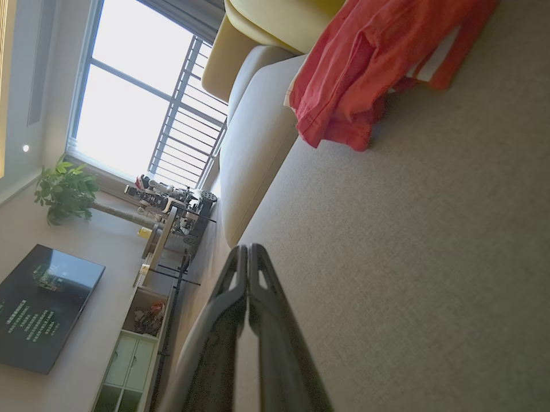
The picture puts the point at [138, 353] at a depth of 2.1 m.
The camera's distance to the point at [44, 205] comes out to 3.2 m.
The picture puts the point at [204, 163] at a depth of 4.4 m.
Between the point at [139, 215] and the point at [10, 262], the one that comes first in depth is the point at [10, 262].
